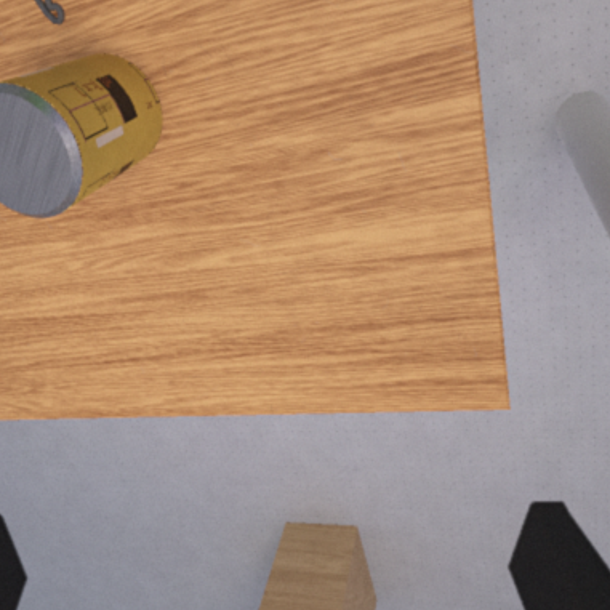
> If I'm looking through this camera, how far away is the surface at (164,449)? (Unit: cm) Return JSON.
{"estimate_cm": 179.0}
> If I'm looking through this camera, how far away is the can near (60,132)? (Unit: cm) Return JSON.
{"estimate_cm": 29.6}
> If I'm looking through this camera, how far away is the surface at (28,178)? (Unit: cm) Return JSON.
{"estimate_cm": 31.4}
